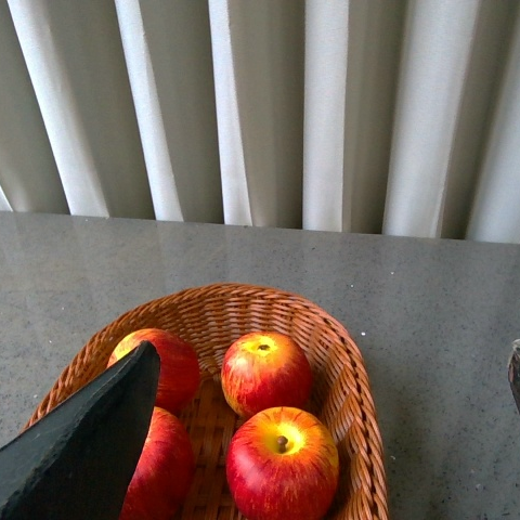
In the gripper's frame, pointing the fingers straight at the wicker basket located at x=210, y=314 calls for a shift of 3.4 inches left and 7.3 inches down.
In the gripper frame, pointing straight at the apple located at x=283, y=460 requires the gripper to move down.
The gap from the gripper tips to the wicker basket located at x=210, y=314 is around 13.3 inches.
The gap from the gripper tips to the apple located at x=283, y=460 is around 7.0 inches.
